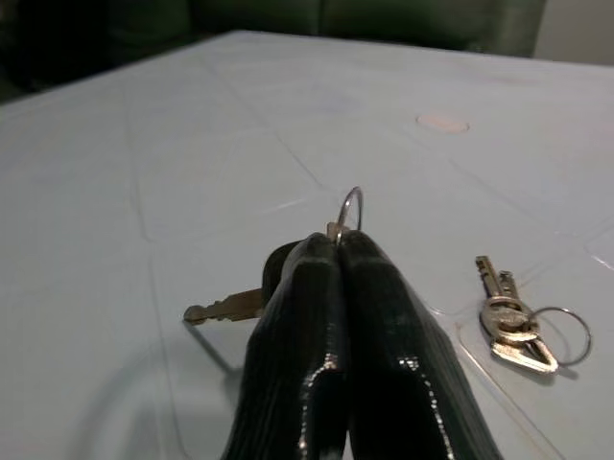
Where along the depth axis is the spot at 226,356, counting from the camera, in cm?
Around 13.5 cm
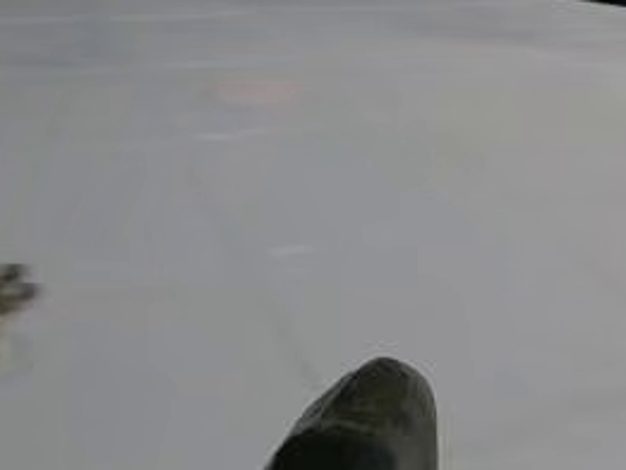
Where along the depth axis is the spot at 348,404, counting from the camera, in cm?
Around 8.7 cm
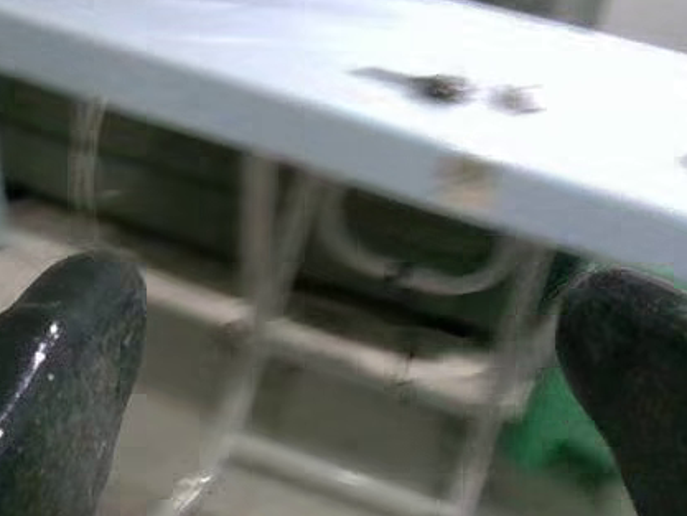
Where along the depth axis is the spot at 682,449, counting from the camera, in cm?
Around 7.7 cm
